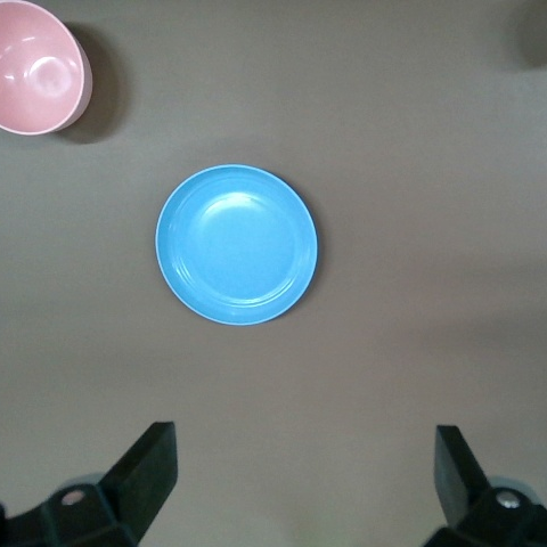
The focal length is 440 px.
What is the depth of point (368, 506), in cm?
63.9
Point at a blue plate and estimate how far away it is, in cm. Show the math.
Pixel: (236, 233)
Edges: (156, 245), (316, 245)
Size in the image = 316 - 156 = 160 px
Actual size: about 19.7 cm
Depth = focal length * actual size / size in the image = 440 * 19.7 / 160 = 54.2 cm
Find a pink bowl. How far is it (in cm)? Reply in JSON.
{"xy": [31, 67], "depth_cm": 50.5}
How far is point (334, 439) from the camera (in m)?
0.62
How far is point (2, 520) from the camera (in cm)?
10.5
